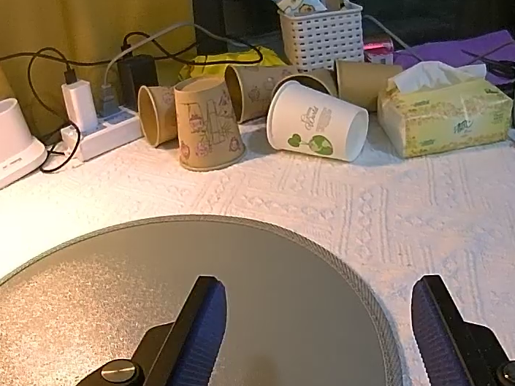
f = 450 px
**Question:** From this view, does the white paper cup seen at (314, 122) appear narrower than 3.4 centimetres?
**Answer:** Nope.

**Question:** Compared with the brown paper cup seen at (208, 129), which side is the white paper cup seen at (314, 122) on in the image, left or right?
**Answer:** Right.

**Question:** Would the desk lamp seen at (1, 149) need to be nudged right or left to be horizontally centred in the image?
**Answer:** Right.

